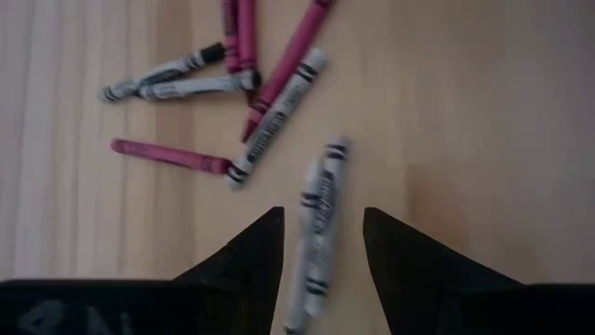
Would you say the silver-grey wax crayon at (316, 223) is behind the point at (105, 25), depth-wise, from the camera's view?
no
Not the pixel distance, the real one: how far is the silver-grey wax crayon at (316, 223) from the light wood worktop at (483, 122)? (Unit: centimetres) No need to be exact.
approximately 8 cm
Can you estimate how far the point at (286, 142) is from the point at (105, 25)? (Unit: centimetres) No need to be exact.
approximately 16 cm
Depth reading at the light wood worktop at (483, 122)? (Unit: centimetres) No need to be exact.
approximately 13 cm
